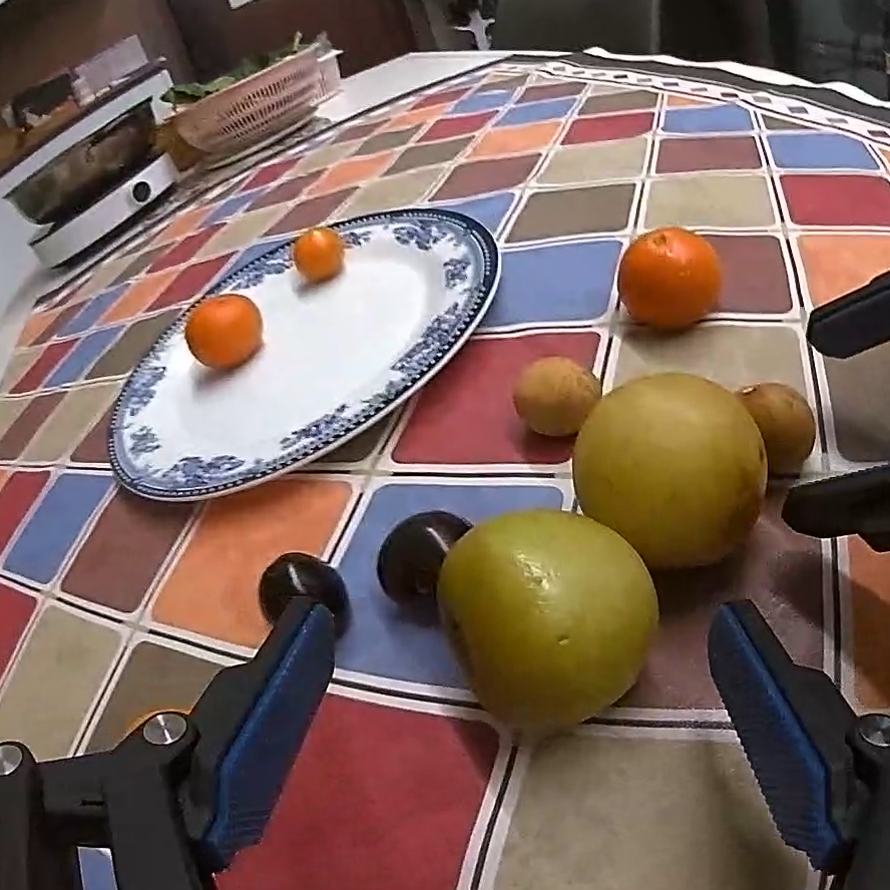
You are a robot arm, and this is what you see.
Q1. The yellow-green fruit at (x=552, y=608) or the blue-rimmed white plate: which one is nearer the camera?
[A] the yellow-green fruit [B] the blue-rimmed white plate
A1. A

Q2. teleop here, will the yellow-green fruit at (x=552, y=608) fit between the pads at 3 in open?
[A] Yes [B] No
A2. A

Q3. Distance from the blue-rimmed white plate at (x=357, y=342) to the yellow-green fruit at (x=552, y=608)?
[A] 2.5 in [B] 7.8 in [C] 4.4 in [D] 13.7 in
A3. B

